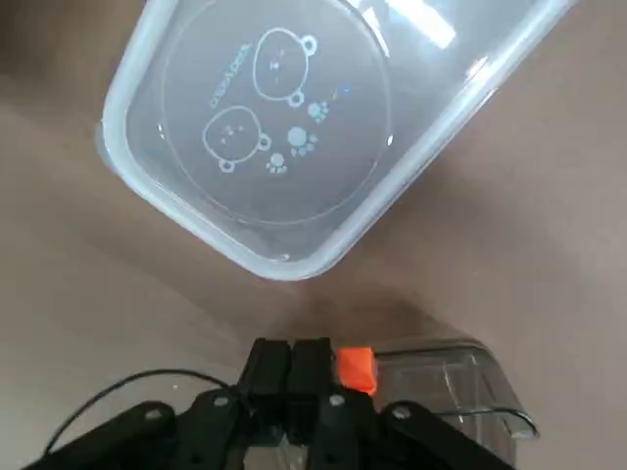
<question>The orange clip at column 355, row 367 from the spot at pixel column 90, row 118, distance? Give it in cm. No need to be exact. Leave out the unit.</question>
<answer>15</answer>
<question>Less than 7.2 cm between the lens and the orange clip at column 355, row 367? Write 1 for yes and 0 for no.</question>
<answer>0</answer>
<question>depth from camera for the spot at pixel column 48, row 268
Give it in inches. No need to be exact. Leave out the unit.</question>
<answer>7</answer>
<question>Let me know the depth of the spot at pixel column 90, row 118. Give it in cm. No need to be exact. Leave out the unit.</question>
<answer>16</answer>
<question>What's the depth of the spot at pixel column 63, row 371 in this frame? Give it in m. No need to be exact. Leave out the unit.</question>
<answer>0.22</answer>
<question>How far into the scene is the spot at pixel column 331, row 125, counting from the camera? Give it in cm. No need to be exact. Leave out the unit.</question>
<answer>15</answer>
